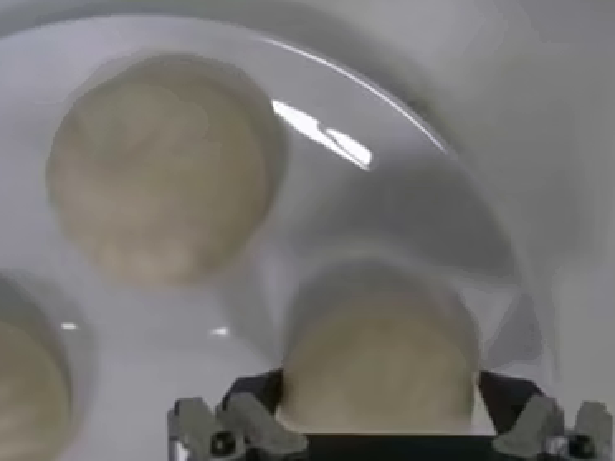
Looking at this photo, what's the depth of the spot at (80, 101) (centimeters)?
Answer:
22.1 cm
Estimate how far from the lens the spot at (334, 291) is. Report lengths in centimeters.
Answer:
24.7 cm
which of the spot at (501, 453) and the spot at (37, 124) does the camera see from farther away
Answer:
the spot at (37, 124)
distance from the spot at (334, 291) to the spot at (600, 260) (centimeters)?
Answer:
12.7 cm
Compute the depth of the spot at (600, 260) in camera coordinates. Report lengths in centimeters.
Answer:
24.3 cm
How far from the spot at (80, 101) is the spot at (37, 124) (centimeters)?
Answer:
2.1 cm
